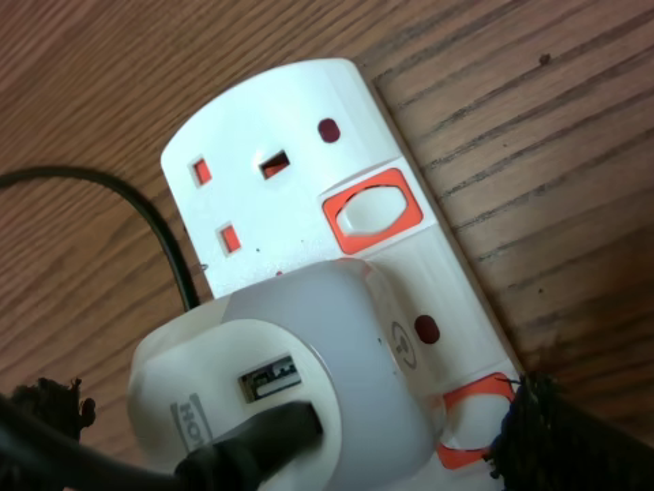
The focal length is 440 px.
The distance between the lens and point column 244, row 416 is 8.4 centimeters.
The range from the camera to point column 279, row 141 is 11.7 centimeters.
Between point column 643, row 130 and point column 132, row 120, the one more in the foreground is point column 643, row 130.
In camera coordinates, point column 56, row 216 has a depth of 18.9 centimeters.
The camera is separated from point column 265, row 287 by 8.9 centimeters.
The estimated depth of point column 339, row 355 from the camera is 7.7 centimeters.
